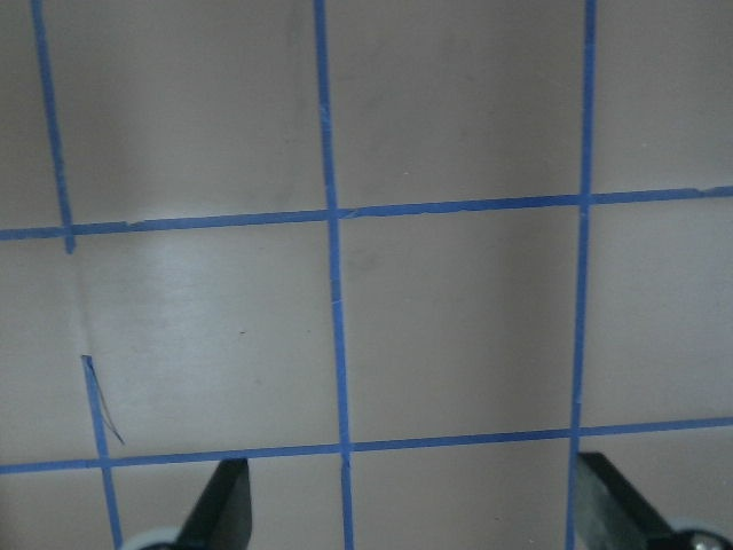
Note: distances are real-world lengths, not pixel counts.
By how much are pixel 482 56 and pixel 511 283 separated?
0.688 feet

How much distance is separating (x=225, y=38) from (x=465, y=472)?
47.9 cm

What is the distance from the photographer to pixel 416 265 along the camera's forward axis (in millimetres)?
509

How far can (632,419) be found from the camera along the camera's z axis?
0.549 meters

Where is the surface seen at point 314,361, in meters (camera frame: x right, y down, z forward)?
(-0.054, 0.085, 0.527)

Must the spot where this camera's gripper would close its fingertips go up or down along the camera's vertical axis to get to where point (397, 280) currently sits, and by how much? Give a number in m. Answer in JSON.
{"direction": "up", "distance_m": 0.053}

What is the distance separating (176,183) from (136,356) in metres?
0.174

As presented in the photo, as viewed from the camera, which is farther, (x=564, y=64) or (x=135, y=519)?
(x=135, y=519)

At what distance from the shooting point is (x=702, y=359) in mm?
537

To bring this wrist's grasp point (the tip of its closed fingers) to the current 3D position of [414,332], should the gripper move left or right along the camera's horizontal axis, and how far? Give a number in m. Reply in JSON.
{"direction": "right", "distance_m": 0.033}

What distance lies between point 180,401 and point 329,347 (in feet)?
0.521

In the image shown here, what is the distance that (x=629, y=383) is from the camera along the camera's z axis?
1.774 feet

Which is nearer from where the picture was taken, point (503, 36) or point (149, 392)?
point (503, 36)

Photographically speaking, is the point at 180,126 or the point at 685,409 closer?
the point at 180,126

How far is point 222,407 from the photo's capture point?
0.534 meters

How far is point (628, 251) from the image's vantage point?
1.681ft

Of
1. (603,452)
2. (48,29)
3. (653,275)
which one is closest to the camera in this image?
(48,29)

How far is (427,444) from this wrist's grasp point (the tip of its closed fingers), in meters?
0.408

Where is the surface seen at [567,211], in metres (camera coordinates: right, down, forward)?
(0.187, -0.060, 0.502)

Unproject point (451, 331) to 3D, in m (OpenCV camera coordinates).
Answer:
(0.082, 0.056, 0.524)

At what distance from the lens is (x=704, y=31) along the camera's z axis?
47.2 cm

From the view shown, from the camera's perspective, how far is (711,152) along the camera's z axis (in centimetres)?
49.5

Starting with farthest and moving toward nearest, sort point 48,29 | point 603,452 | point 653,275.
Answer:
point 603,452 > point 653,275 > point 48,29

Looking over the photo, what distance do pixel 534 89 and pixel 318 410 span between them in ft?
1.206

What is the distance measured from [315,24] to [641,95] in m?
0.300

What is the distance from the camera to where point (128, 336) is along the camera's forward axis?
51.6cm

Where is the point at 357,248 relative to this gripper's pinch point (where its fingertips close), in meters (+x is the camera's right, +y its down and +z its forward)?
(-0.022, -0.083, 0.344)
